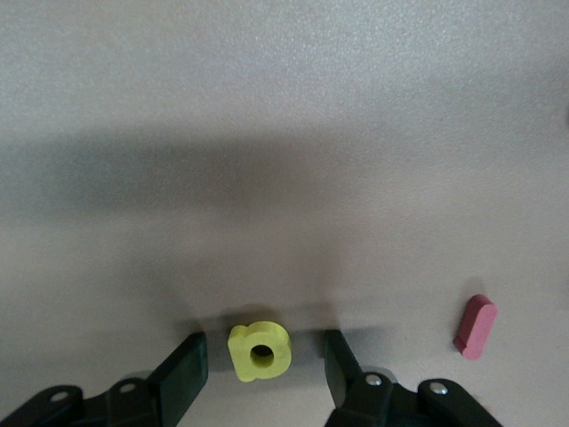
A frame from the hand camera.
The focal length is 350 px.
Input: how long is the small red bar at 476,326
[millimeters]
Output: roughly 29 mm
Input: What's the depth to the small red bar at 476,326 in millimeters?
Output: roughly 145 mm
